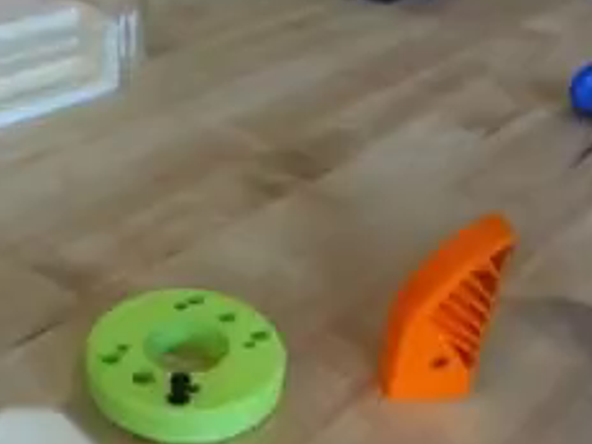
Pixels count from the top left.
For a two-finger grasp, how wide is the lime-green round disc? About 87 millimetres.
